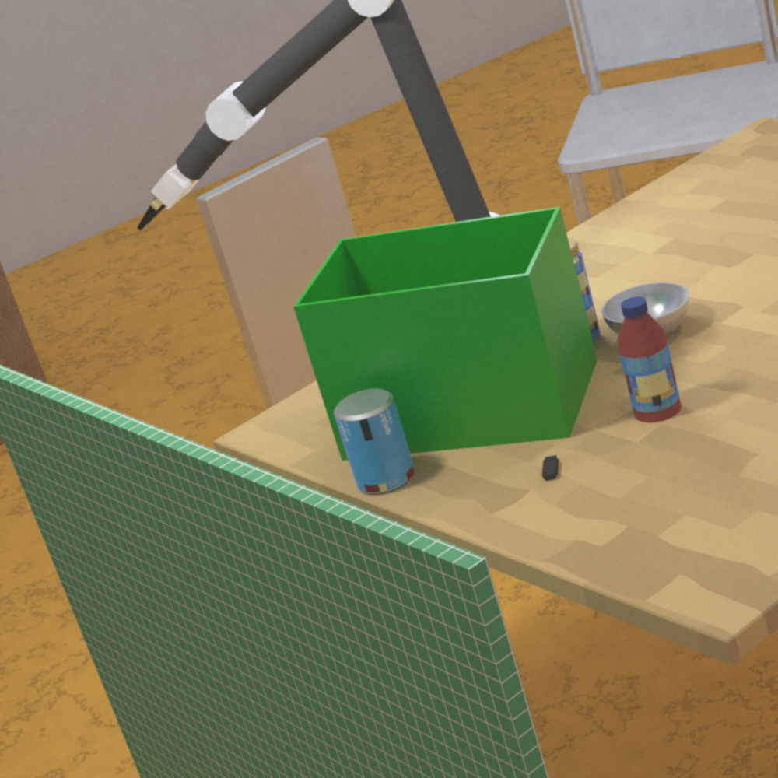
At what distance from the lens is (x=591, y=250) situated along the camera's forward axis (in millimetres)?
2679

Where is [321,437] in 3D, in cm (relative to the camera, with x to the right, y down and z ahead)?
(-8.8, 6.4, 236.0)

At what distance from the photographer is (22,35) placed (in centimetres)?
519.7

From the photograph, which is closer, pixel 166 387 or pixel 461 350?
pixel 461 350

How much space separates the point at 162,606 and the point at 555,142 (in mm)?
3234

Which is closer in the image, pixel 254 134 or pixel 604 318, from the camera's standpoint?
pixel 604 318

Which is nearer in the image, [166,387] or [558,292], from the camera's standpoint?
[558,292]

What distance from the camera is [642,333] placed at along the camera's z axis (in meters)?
2.11

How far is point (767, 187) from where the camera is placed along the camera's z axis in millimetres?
2716

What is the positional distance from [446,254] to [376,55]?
3.59m

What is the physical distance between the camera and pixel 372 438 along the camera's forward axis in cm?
214.2

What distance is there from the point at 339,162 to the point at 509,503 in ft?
11.44

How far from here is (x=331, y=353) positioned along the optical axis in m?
2.21

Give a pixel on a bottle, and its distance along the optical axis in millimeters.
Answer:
[646, 364], 2123 millimeters

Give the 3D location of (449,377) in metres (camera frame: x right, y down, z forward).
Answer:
(0.073, -0.014, 2.184)

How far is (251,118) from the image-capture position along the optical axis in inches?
100.85

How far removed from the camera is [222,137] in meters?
2.57

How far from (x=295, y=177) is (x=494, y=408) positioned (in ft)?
5.09

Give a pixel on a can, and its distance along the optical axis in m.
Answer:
(374, 441), 2.144 m
